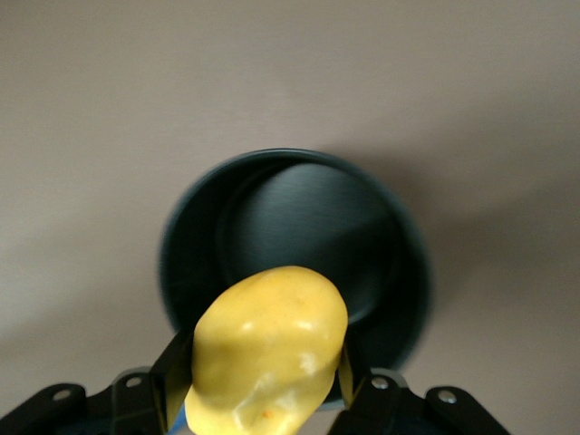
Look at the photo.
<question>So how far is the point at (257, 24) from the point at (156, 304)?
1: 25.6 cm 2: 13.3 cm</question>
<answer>1</answer>
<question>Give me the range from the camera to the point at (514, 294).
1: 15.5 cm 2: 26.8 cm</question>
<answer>2</answer>
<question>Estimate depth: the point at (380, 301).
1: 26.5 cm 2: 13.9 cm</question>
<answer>1</answer>
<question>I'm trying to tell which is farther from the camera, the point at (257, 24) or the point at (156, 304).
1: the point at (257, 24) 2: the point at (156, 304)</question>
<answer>2</answer>
